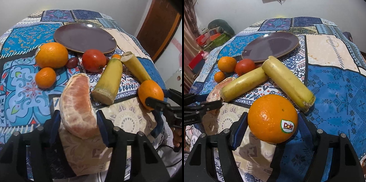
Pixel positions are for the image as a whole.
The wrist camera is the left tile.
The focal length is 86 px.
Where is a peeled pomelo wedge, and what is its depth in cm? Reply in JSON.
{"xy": [77, 106], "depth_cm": 10.7}
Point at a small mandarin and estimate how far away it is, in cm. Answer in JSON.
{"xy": [45, 77], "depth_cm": 12.6}
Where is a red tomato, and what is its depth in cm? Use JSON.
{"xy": [94, 60], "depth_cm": 14.7}
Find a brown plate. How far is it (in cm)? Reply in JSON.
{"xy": [85, 37], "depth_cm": 24.3}
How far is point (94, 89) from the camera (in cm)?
12.5
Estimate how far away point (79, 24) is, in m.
0.260
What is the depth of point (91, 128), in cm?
9.8
